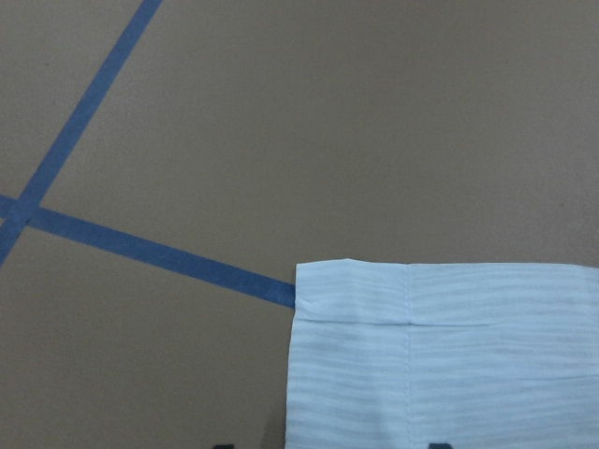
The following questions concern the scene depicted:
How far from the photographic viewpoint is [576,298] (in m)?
0.189

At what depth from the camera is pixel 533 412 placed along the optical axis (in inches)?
6.63

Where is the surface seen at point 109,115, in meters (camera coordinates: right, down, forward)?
(-0.094, -0.055, 0.214)

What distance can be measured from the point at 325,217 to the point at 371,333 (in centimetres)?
5.5

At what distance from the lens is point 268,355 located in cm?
17.3

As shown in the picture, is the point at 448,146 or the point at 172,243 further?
the point at 448,146

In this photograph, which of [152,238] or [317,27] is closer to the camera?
[152,238]

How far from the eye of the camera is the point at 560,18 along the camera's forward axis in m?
0.259

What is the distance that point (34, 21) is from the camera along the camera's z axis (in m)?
0.235

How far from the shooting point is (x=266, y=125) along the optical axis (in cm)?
21.7

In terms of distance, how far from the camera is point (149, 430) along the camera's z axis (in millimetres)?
161

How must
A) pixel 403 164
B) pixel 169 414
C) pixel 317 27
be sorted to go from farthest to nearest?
pixel 317 27
pixel 403 164
pixel 169 414

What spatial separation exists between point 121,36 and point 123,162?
0.079 m

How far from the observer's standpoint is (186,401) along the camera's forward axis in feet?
0.542

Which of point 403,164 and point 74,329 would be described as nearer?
point 74,329

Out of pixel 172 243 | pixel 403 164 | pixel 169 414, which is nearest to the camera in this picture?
pixel 169 414

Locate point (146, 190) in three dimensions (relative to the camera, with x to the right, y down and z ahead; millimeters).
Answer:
(-70, -17, 199)

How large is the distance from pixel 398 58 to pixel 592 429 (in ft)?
0.640

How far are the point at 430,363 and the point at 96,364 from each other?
131 millimetres

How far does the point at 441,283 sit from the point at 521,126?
0.330ft

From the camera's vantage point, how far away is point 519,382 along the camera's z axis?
173 millimetres

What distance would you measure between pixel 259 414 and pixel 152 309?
0.060 metres

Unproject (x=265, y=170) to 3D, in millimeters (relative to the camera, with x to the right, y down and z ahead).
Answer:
(-16, -27, 207)
